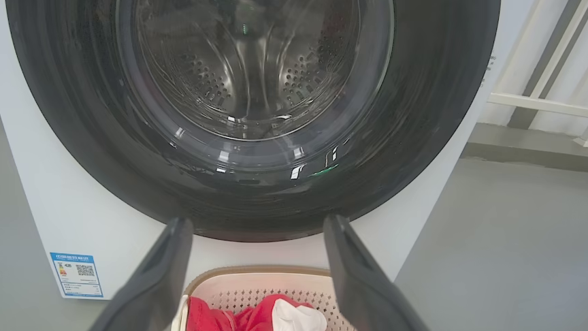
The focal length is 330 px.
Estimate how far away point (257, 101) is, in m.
0.447
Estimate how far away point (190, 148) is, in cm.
44.6
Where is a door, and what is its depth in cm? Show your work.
Pixel: (59, 103)
Opposite edges: (29, 87), (476, 87)
Span in pixels = 476 - 29 = 447 px
Actual span ≈ 48.7 cm
Depth = focal length × actual span / span in pixels = 330 × 48.7 / 447 = 36.0 cm
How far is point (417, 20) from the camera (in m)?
0.335
